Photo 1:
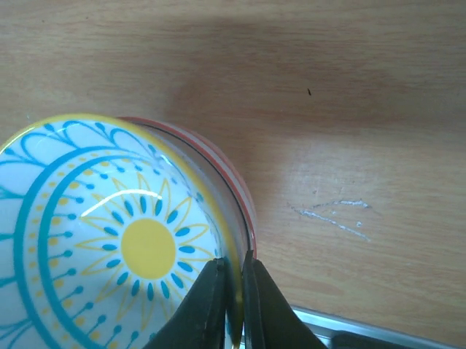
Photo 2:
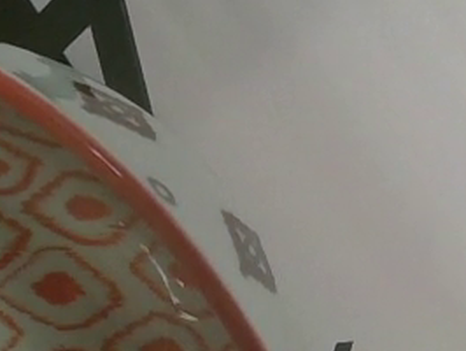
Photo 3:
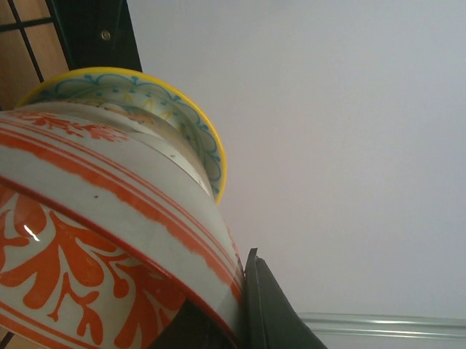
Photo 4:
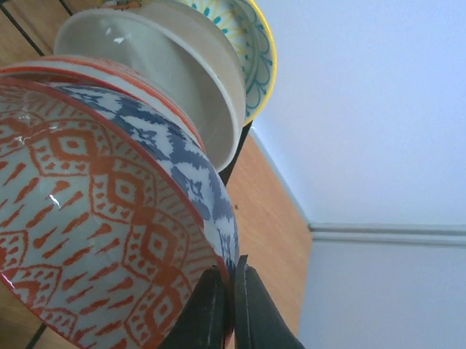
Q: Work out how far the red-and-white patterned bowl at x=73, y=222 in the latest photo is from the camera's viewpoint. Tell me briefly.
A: Maybe 14.1 cm.
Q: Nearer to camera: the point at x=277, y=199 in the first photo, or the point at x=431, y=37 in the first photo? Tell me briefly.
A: The point at x=431, y=37 in the first photo.
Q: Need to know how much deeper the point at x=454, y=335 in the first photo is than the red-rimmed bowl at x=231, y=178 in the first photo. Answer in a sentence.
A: It's 6.1 cm deeper.
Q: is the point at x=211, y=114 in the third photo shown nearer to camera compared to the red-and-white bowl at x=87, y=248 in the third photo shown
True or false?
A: false
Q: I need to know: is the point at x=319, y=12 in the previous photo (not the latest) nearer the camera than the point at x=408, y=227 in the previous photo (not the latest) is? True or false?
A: true
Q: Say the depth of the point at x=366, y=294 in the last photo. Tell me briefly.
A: About 54.0 cm from the camera.
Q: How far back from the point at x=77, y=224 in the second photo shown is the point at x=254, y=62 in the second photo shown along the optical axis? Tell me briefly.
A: Something like 13.5 cm.
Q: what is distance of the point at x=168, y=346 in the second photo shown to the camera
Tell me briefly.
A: Estimated at 12.3 cm.
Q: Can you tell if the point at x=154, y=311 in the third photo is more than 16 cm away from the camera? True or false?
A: false
